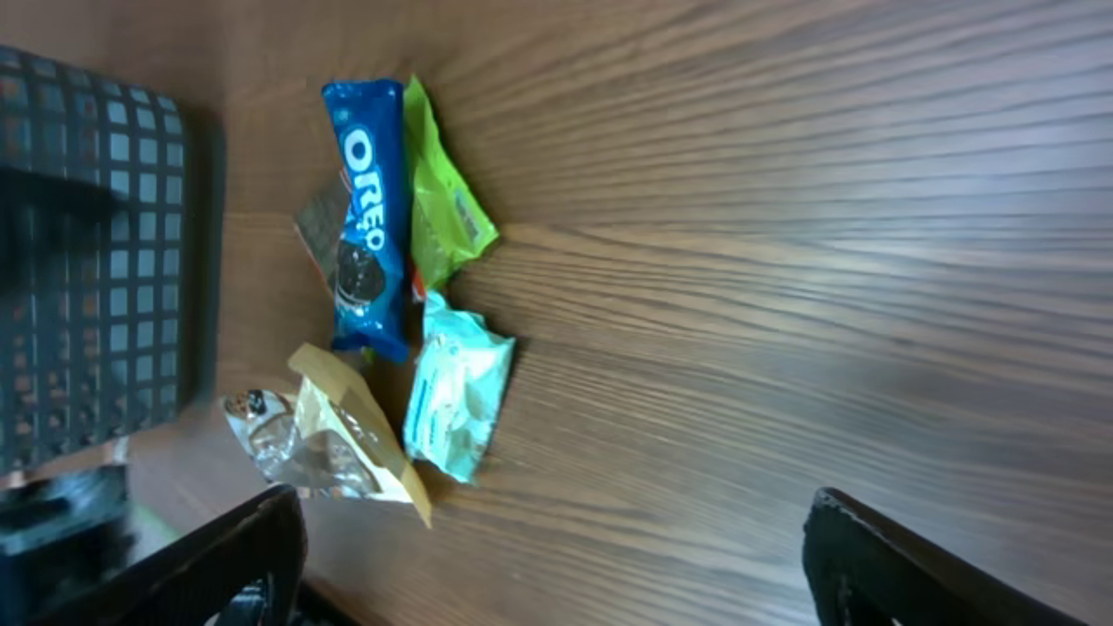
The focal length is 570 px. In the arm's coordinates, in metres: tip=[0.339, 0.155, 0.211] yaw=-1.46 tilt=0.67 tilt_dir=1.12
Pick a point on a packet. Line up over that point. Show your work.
Packet: at (461, 374)
Spot straight below the gripper: (803, 349)
Error right in the picture ≈ -0.205 m
Error up in the picture ≈ -0.034 m
Picture right, in the arm's axes = (cos(yaw), sin(yaw)) = (cos(-1.46), sin(-1.46)) = (0.111, -0.994)
Picture up, in the arm's axes = (-sin(yaw), cos(yaw)) = (0.994, 0.111)
Move = error right * picture right + error up * picture up = -0.205 * (0.111, -0.994) + (-0.034) * (0.994, 0.111) = (-0.057, 0.200) m
Target = tip + move = (0.339, 0.155) + (-0.057, 0.200) = (0.282, 0.355) m
Distance to move = sqrt((-0.057)^2 + 0.200^2) = 0.208 m
Lined up already (within 0.02 m)? 0.208 >= 0.02, so no
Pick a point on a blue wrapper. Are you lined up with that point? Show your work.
Blue wrapper: at (366, 103)
Spot straight below the gripper: (803, 349)
Error right in the picture ≈ -0.267 m
Error up in the picture ≈ 0.145 m
Picture right, in the arm's axes = (cos(yaw), sin(yaw)) = (cos(-1.46), sin(-1.46)) = (0.111, -0.994)
Picture up, in the arm's axes = (-sin(yaw), cos(yaw)) = (0.994, 0.111)
Move = error right * picture right + error up * picture up = -0.267 * (0.111, -0.994) + 0.145 * (0.994, 0.111) = (0.114, 0.281) m
Target = tip + move = (0.339, 0.155) + (0.114, 0.281) = (0.453, 0.436) m
Distance to move = sqrt(0.114^2 + 0.281^2) = 0.303 m
Lined up (within 0.02 m)? 0.303 >= 0.02, so no
